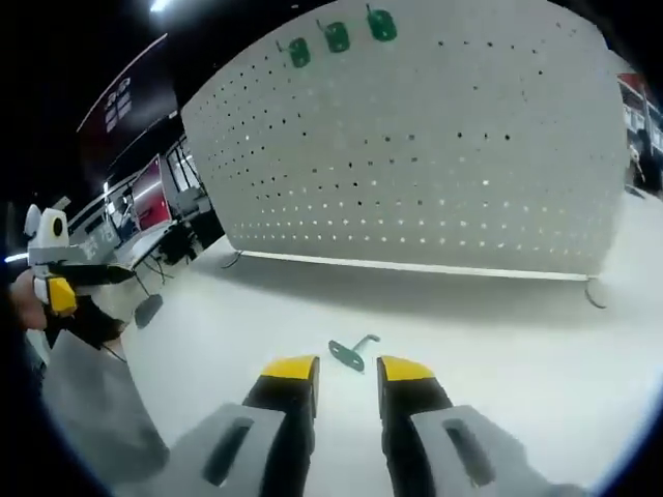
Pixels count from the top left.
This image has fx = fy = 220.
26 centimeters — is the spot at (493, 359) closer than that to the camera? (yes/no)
yes
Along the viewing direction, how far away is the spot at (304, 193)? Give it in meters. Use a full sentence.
From where the picture was taken, the spot at (304, 193) is about 0.299 meters away.
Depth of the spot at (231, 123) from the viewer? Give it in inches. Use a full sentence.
Seen from the camera, the spot at (231, 123) lies at a depth of 10.6 inches.
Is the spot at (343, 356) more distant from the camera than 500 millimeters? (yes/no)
no
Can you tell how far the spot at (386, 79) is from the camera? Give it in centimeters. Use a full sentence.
Along the camera's viewing axis, the spot at (386, 79) is 16.7 centimeters out.
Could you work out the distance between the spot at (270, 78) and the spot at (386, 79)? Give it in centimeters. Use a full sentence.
The distance separating the spot at (270, 78) and the spot at (386, 79) is roughly 15.2 centimeters.
